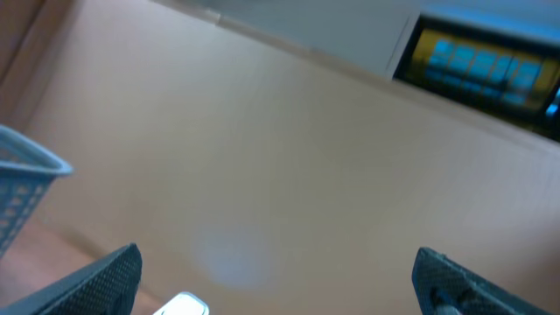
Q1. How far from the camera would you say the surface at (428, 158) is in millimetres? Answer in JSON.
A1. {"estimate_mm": 644}

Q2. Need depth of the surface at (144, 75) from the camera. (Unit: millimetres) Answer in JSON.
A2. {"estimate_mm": 848}

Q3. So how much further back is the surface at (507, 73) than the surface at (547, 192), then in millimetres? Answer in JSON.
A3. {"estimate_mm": 1639}

